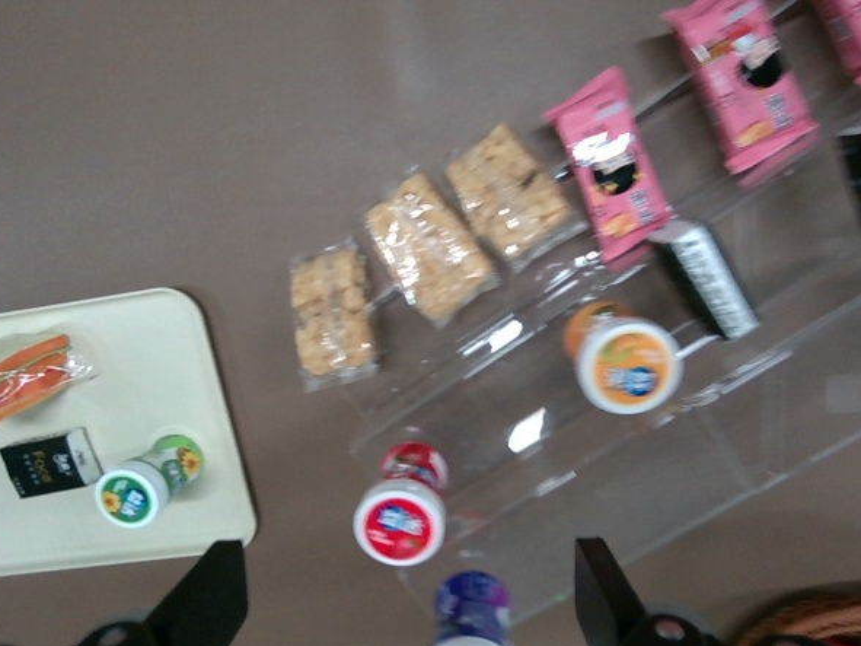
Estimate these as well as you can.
Does aligning the hand with the red-lidded bottle @ (401, 522) involve moving right?
No.
camera to the red-lidded bottle @ (401, 522) distance pls
Give it in millimeters. No need to be exact.
It's roughly 352 mm from the lens.
Is the gum @ (144, 483) on the gripper's right or left side?
Left for the gum @ (144, 483).
How far forward until the jaws are level with the gum @ (144, 483)? Give it in millimeters. No need to be exact.
294 mm.
